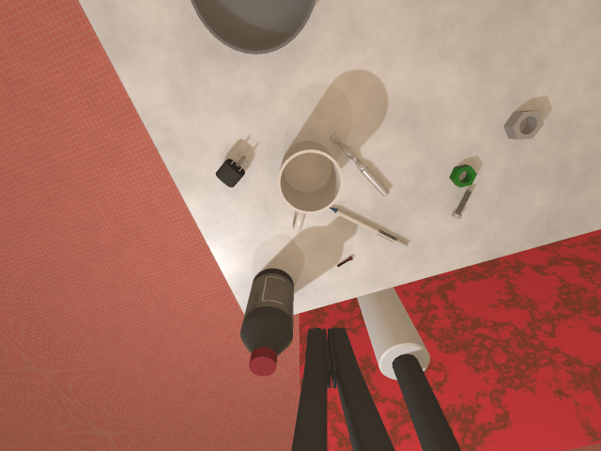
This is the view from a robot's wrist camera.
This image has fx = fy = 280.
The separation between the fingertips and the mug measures 0.27 m.
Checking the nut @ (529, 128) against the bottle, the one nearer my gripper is the bottle.
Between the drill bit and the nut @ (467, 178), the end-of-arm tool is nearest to the drill bit.
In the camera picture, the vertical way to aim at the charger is up.
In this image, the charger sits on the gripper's left.
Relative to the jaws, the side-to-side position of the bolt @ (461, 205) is 0.21 m to the right.
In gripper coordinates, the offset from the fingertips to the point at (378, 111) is 0.09 m to the right, 0.09 m up and 0.28 m forward.
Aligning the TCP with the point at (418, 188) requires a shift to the right.
